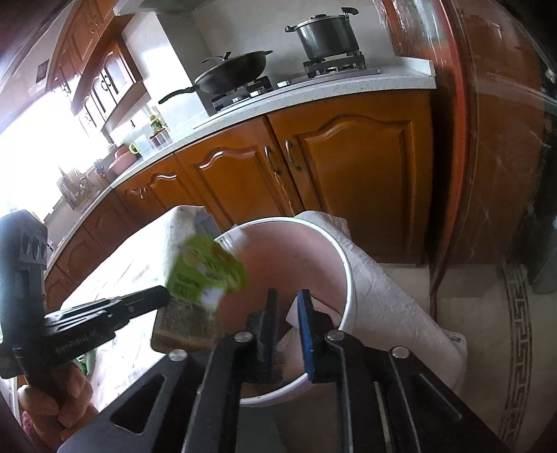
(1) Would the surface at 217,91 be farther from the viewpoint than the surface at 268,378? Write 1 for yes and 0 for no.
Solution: 1
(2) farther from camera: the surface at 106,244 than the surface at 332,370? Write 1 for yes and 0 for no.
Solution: 1
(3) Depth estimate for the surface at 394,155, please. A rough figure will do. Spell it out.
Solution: twenty inches
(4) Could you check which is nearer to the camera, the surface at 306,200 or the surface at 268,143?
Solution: the surface at 268,143
